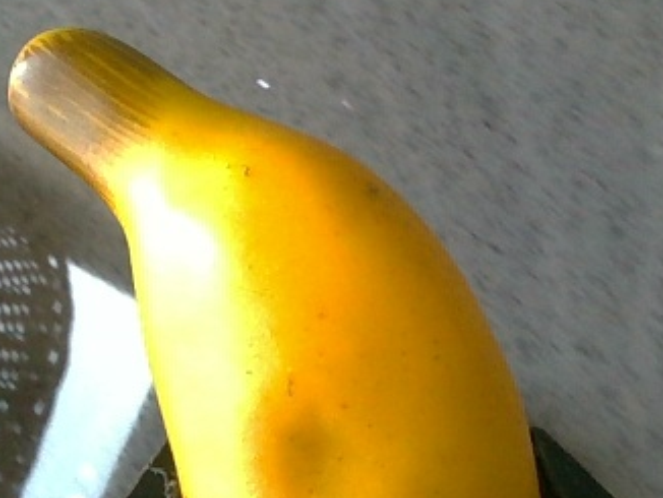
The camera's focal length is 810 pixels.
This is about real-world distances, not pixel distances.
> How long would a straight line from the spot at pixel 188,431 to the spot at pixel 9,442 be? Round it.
approximately 26 cm
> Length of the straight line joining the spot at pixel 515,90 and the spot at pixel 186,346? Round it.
approximately 24 cm
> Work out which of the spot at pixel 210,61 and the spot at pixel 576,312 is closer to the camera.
the spot at pixel 576,312
